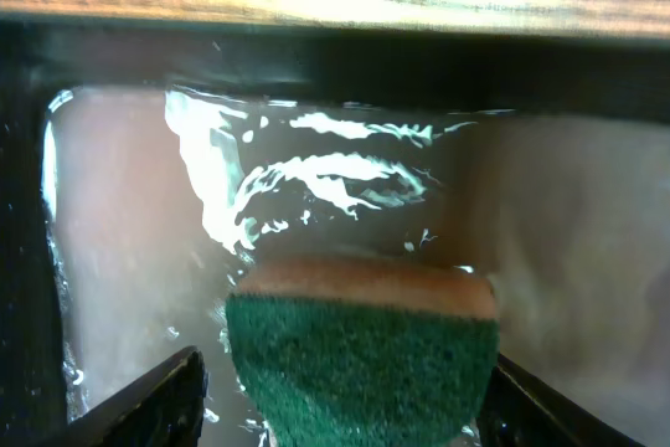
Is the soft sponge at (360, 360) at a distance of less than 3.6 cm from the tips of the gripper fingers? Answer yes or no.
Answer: yes
